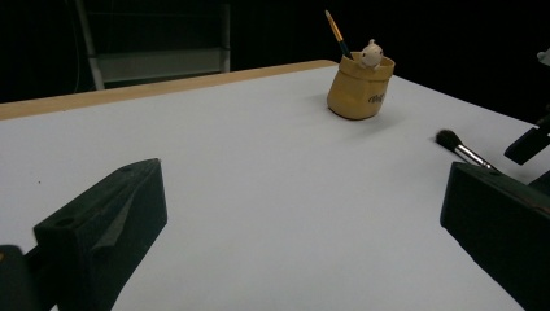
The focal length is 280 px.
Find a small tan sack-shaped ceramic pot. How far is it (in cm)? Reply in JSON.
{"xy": [356, 96], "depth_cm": 38.1}
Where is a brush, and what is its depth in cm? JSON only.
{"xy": [448, 139], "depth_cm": 35.9}
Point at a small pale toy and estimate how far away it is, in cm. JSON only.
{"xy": [371, 53], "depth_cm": 34.4}
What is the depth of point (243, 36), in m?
1.813
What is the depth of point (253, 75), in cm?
54.6
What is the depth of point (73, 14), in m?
1.300
